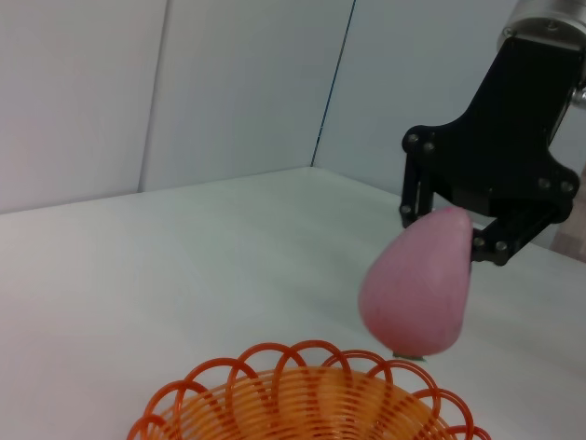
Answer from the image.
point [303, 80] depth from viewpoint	765 mm
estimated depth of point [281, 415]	285 mm
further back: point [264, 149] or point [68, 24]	point [264, 149]
